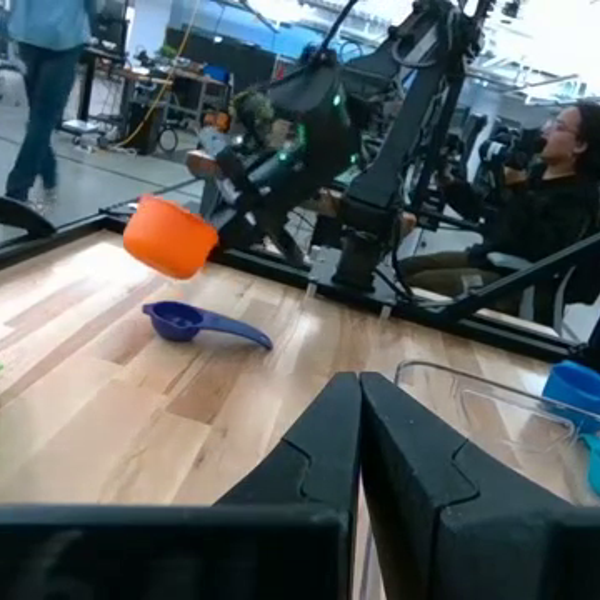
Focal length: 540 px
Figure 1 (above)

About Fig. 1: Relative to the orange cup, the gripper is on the right.
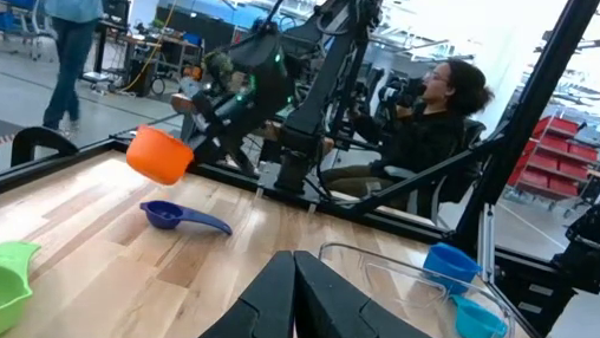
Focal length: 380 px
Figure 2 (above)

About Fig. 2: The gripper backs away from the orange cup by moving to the right.
